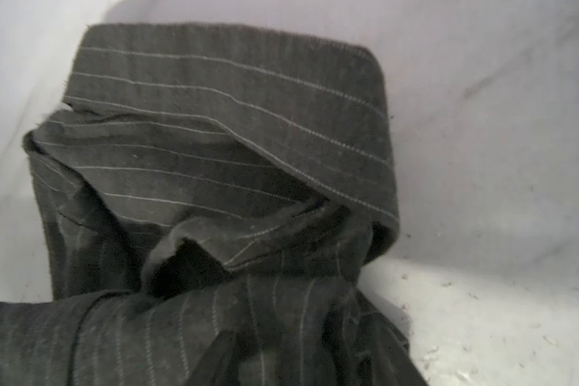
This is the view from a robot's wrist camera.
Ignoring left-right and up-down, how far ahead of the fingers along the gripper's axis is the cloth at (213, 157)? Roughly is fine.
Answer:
2 inches or so.
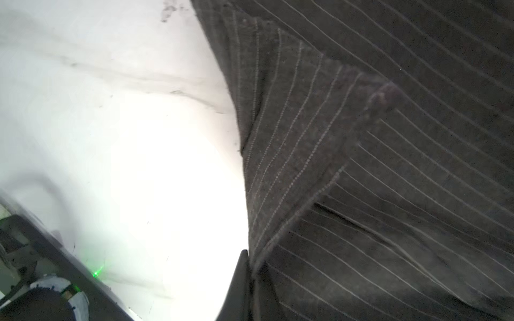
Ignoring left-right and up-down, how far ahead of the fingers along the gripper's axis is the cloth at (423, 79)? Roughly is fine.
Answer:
3 inches or so.
